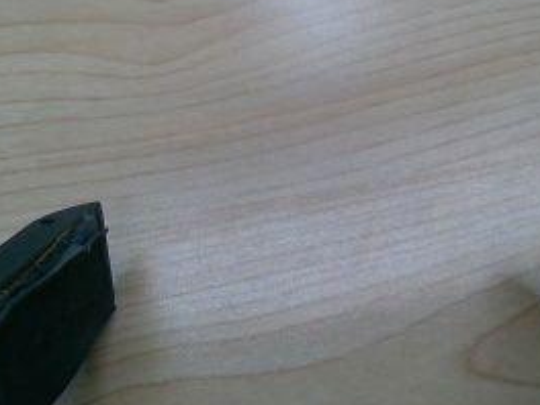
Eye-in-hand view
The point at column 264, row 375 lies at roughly 4.3 in from the camera.
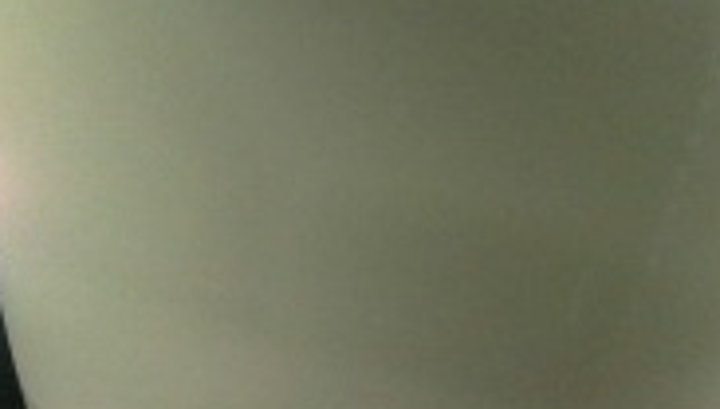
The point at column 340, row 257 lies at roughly 2.0 in from the camera.
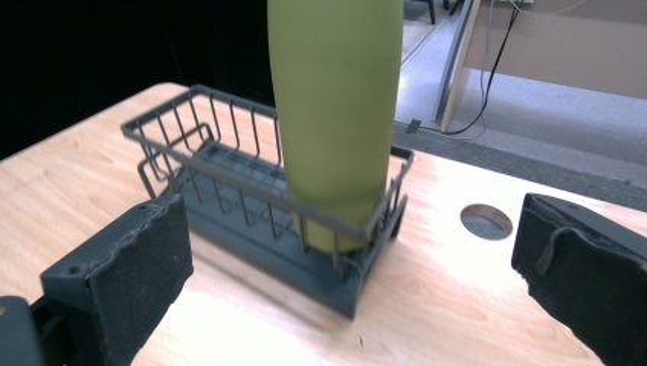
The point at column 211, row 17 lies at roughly 47.9 in from the camera.
